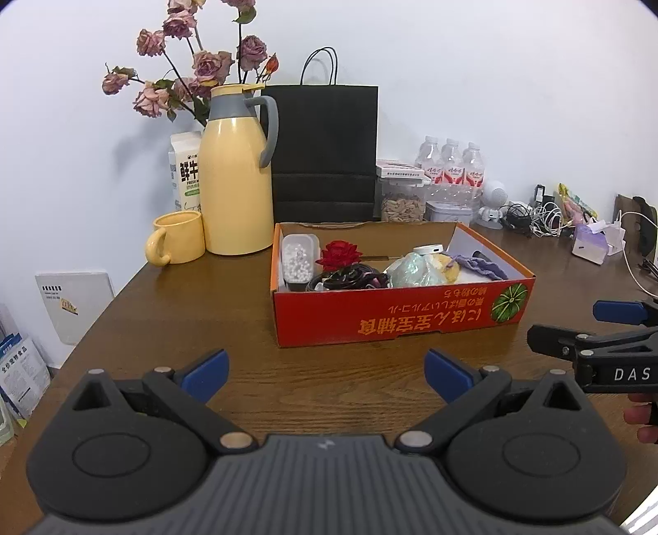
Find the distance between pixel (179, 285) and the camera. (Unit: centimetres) 45.2cm
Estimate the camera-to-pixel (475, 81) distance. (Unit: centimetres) 64.6cm
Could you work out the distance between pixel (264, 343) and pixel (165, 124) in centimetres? 66.8cm
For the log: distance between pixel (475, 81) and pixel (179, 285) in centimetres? 86.3cm
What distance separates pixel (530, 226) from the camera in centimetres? 75.0cm
